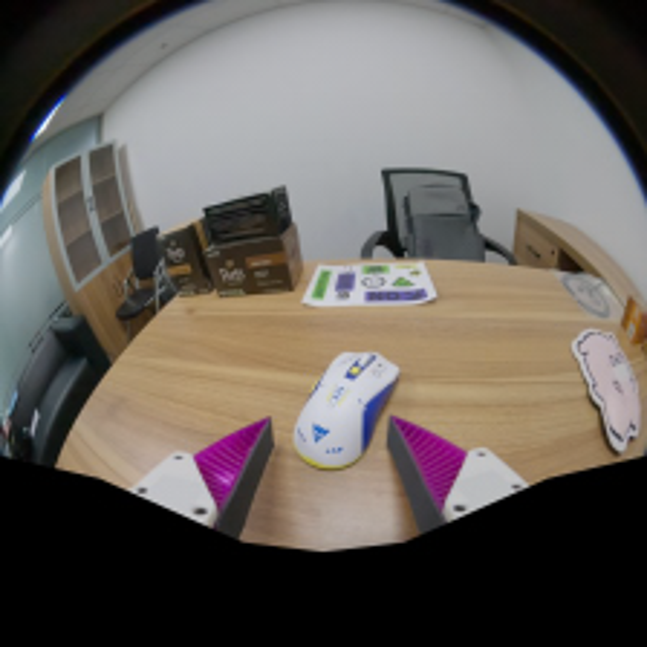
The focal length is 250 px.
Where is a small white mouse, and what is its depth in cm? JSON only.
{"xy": [336, 426], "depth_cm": 17.9}
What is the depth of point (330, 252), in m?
1.69
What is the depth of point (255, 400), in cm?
24.7
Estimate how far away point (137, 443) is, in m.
0.20
